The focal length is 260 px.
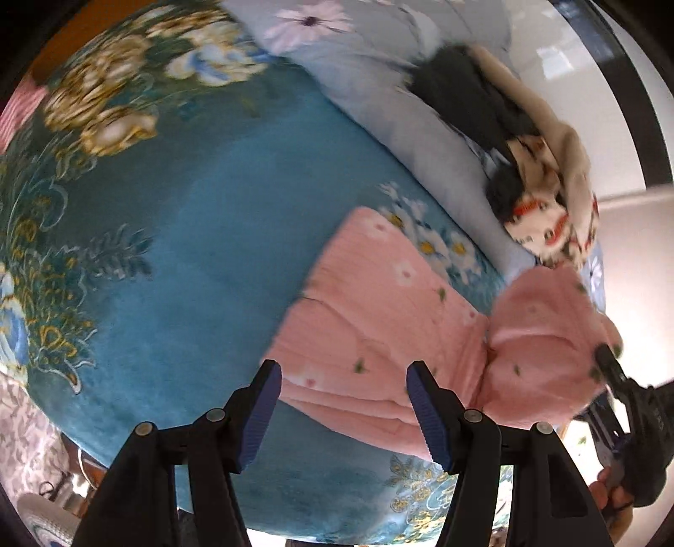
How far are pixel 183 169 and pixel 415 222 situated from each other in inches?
12.70

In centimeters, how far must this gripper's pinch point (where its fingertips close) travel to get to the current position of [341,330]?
13.4

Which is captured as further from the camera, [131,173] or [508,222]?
[508,222]

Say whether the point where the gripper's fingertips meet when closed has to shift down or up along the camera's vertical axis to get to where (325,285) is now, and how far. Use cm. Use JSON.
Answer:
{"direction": "up", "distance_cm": 4.0}

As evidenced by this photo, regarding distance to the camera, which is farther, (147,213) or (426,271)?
(426,271)

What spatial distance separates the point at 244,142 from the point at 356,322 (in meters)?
0.258

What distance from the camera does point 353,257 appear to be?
283mm

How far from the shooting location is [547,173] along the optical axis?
28.0cm

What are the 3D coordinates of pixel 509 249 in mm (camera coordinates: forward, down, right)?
(407, -77, 319)

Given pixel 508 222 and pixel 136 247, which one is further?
pixel 508 222

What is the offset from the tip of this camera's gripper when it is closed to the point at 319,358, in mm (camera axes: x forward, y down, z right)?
(125, 34, -19)

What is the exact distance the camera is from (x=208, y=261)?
25.3 cm

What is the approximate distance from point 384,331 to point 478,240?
263 mm

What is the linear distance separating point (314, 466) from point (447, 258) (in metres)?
0.367

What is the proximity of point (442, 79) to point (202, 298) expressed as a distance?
481 millimetres

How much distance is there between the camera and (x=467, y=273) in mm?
399

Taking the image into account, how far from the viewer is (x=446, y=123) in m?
0.344

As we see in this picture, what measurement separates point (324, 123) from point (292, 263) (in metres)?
0.211

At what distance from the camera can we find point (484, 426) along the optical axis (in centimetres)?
6.6

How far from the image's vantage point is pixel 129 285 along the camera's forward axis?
0.703 ft

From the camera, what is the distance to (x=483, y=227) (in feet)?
1.277

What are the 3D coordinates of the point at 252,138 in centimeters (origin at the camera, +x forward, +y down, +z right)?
(27.5, -19.3, -10.9)

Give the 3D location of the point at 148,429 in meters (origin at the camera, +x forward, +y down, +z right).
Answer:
(0.059, 0.046, -0.063)

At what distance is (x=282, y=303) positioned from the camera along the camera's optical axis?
0.281 meters

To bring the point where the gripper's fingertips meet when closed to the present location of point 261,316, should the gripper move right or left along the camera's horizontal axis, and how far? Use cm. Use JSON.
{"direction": "left", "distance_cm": 8.3}
